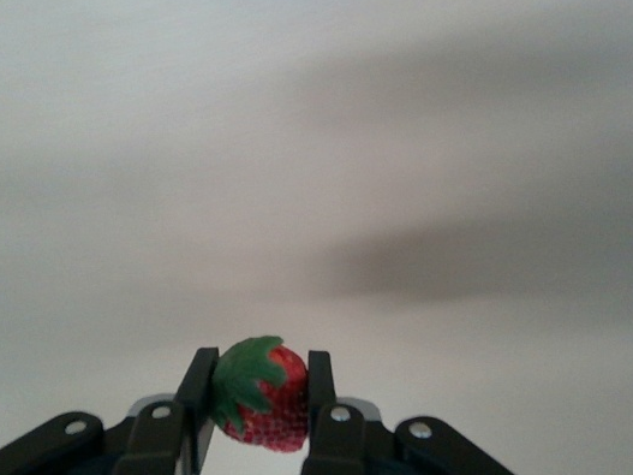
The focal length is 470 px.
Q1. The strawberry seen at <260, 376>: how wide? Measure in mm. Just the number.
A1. 27

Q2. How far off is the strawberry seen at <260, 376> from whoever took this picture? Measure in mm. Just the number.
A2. 130

